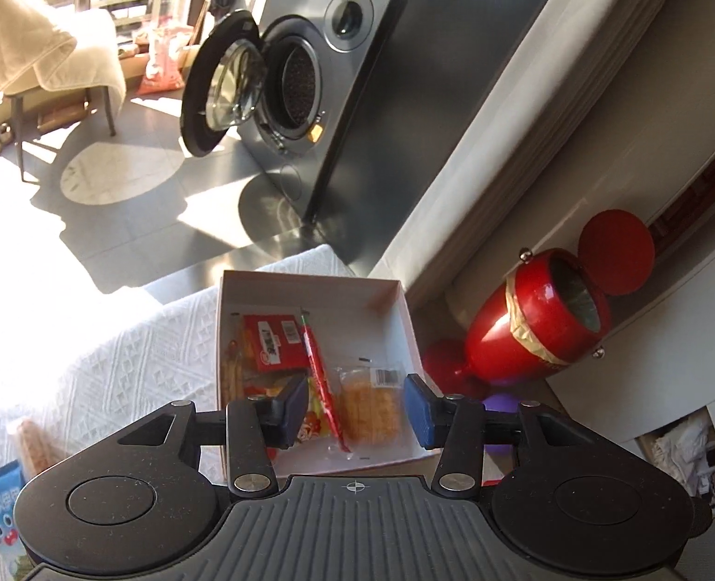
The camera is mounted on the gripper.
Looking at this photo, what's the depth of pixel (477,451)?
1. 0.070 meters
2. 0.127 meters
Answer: 1. 0.070 meters
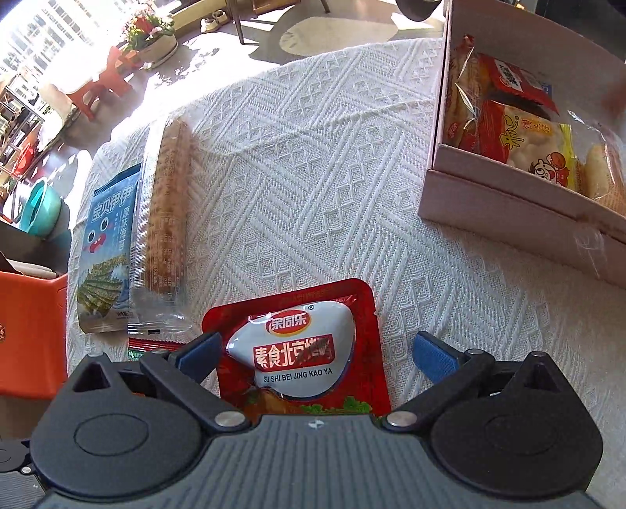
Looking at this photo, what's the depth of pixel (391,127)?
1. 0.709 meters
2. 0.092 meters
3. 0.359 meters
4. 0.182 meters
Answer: 4. 0.182 meters
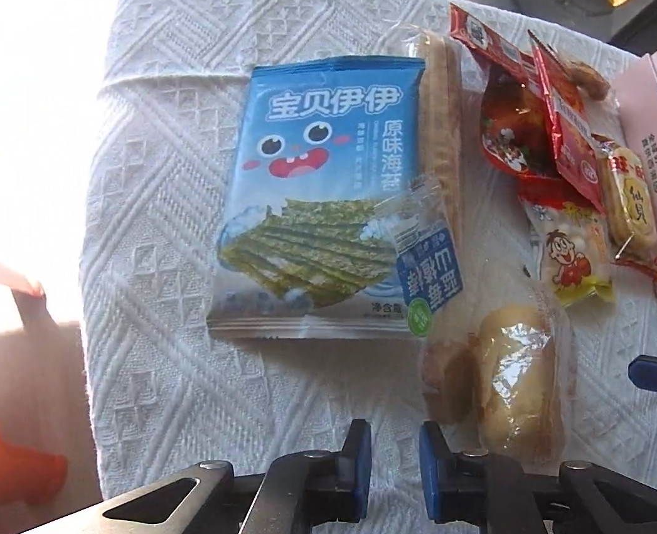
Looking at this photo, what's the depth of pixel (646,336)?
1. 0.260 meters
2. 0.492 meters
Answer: 1. 0.260 meters
